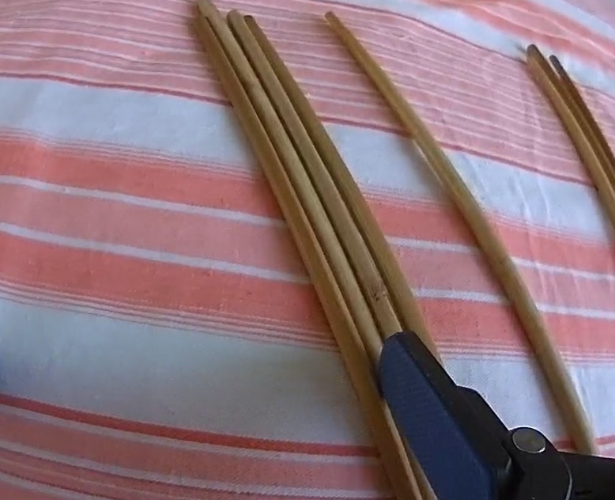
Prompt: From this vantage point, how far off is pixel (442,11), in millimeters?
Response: 238

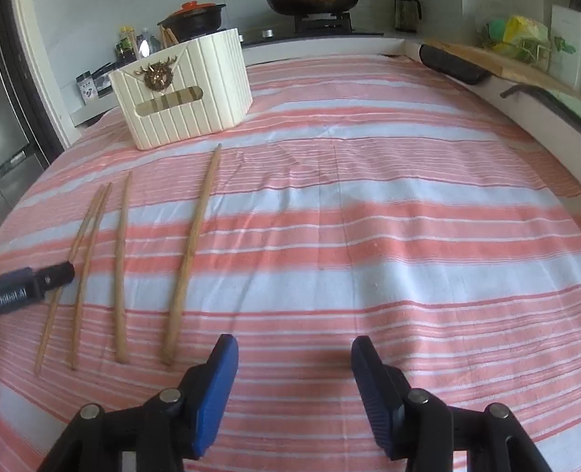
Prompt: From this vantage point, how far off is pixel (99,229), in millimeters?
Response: 225

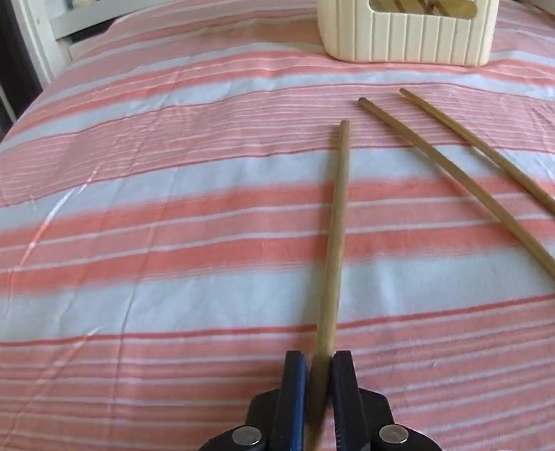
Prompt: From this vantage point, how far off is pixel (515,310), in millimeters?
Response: 123

